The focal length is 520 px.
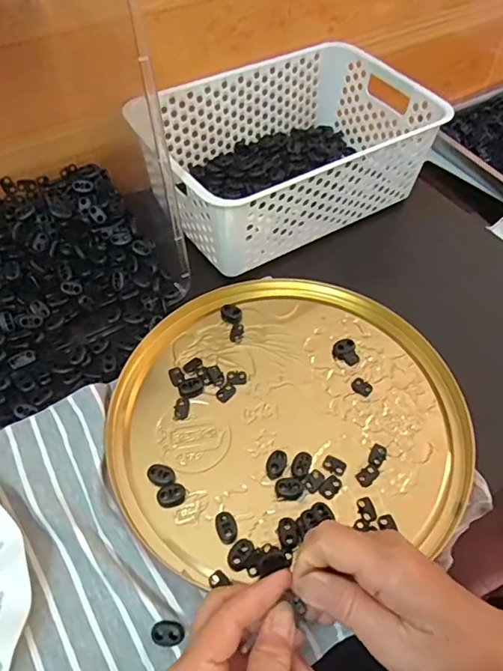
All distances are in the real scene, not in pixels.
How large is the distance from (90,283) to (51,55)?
8.33 inches

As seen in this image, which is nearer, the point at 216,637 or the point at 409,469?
the point at 216,637

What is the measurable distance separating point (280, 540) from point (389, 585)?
4.85 inches

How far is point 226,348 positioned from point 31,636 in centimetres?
26.5

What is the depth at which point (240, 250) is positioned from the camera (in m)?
0.505

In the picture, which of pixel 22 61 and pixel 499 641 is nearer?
pixel 499 641

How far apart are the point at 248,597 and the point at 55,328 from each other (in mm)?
311

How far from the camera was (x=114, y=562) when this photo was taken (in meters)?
0.369

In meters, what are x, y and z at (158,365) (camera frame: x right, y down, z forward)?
(-0.085, 0.028, 0.470)

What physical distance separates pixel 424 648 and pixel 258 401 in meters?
0.231

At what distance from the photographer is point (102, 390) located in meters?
0.442

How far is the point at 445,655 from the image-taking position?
257 mm

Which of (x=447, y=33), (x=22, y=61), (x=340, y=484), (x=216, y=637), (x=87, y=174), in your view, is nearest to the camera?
(x=216, y=637)

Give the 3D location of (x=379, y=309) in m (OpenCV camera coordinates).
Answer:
(0.126, -0.025, 0.508)

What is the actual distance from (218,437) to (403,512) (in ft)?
0.518

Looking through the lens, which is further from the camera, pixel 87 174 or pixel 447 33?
pixel 447 33

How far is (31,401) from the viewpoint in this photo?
447mm

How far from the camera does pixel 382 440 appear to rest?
0.433 metres

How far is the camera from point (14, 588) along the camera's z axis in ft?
1.136

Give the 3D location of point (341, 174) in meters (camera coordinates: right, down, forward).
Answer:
(0.090, -0.162, 0.516)

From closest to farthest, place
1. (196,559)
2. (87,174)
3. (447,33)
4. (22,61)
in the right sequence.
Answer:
1. (196,559)
2. (22,61)
3. (87,174)
4. (447,33)

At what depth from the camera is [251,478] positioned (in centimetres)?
41.1

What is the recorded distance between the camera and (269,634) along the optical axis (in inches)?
11.05
